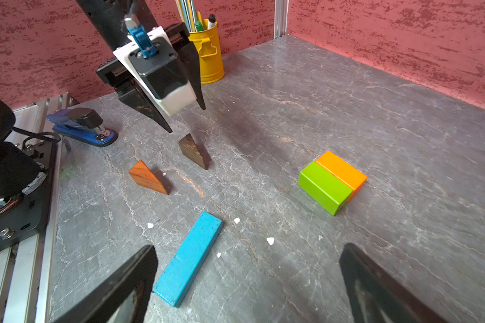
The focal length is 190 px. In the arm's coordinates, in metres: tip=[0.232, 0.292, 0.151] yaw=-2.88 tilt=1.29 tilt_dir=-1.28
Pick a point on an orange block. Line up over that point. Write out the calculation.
Orange block: pixel (342, 168)
Spot straight below the gripper: (257, 314)
Offset right in the picture: about 0.119 m
Offset up in the picture: about 0.139 m
Picture right, in the arm's axes = (cos(yaw), sin(yaw)) = (cos(-2.88), sin(-2.88)) = (-0.966, -0.259)
Picture up, in the arm's axes = (-sin(yaw), cos(yaw)) = (0.259, -0.966)
Move = offset right * picture right + offset up * picture up = 0.119 * (-0.966, -0.259) + 0.139 * (0.259, -0.966) = (-0.079, -0.165) m
New position = tip + move = (0.232, 0.292) + (-0.079, -0.165) = (0.153, 0.127) m
Length of the move = sqrt((-0.079)^2 + (-0.165)^2) = 0.183 m
Lined up before the move (within 0.02 m)? 0.183 >= 0.02, so no
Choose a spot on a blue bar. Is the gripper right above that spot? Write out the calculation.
Blue bar: pixel (190, 256)
Spot straight below the gripper: (257, 314)
Offset right in the picture: about -0.073 m
Offset up in the picture: about 0.044 m
Picture right, in the arm's axes = (cos(yaw), sin(yaw)) = (cos(-2.88), sin(-2.88)) = (-0.966, -0.259)
Picture up, in the arm's axes = (-sin(yaw), cos(yaw)) = (0.259, -0.966)
Move = offset right * picture right + offset up * picture up = -0.073 * (-0.966, -0.259) + 0.044 * (0.259, -0.966) = (0.082, -0.024) m
New position = tip + move = (0.232, 0.292) + (0.082, -0.024) = (0.314, 0.268) m
Length of the move = sqrt(0.082^2 + (-0.024)^2) = 0.085 m
Lined up (within 0.02 m)? 0.085 >= 0.02, so no
